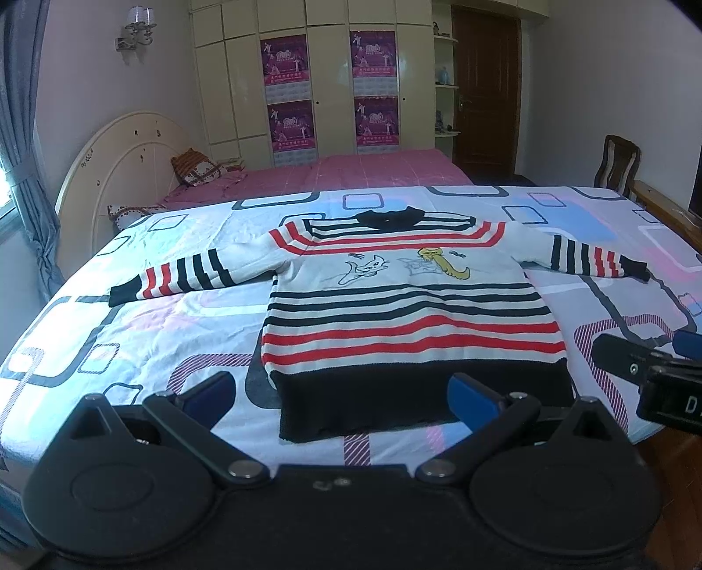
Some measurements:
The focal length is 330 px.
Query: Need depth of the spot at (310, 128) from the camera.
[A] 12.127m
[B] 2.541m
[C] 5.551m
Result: [B]
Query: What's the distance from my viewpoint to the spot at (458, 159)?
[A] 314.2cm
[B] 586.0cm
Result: [A]
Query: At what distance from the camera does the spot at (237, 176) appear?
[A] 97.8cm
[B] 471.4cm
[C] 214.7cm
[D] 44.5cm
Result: [C]
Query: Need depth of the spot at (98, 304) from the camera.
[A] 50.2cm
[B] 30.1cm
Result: [A]
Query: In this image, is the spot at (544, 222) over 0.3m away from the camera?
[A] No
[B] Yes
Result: [B]
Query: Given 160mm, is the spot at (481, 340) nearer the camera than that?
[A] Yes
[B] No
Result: [B]
